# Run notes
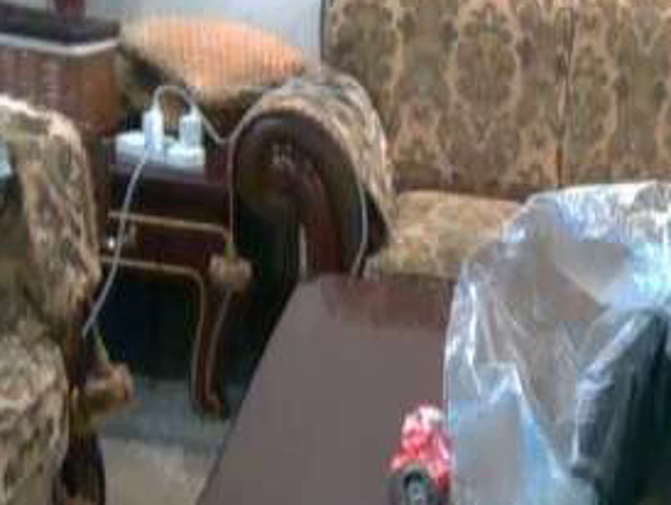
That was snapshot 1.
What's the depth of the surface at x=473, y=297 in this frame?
About 0.7 feet

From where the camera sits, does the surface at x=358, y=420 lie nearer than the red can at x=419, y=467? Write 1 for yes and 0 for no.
0

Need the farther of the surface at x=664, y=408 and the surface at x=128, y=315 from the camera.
The surface at x=128, y=315

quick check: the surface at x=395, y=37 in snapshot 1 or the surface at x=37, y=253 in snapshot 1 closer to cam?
The surface at x=37, y=253 in snapshot 1

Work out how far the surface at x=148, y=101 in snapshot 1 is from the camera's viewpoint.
About 7.9 feet

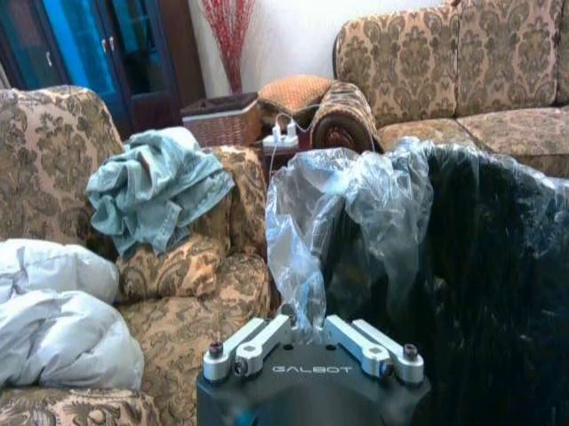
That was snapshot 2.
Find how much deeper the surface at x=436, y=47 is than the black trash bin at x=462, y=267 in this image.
About 5.2 feet

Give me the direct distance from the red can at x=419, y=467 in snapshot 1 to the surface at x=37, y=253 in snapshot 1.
About 2.7 feet

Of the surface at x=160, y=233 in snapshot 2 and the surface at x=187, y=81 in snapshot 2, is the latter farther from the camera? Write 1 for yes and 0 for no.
1

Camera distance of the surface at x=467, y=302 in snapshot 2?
About 0.8 feet

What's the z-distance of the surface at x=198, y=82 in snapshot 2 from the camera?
About 7.8 feet

